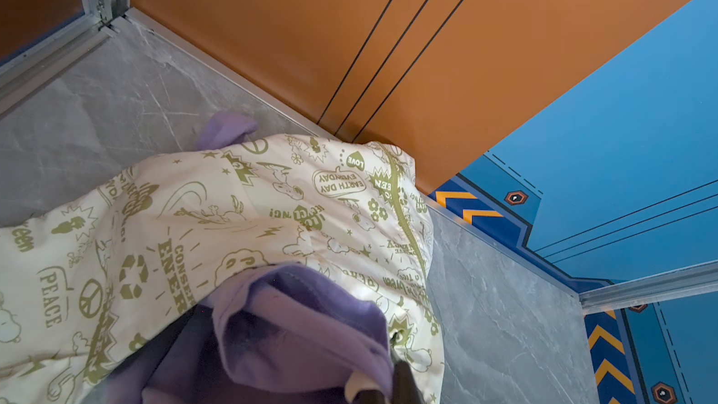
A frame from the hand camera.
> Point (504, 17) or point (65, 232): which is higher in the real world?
point (504, 17)
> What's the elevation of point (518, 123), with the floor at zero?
around 0.226 metres
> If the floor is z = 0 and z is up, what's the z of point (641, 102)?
around 0.361 metres
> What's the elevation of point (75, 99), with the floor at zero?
around 0.000 metres
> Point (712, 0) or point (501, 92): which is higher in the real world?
point (712, 0)
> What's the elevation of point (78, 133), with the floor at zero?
around 0.000 metres
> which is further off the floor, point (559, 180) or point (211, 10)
point (559, 180)
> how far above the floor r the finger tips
around 0.331 metres
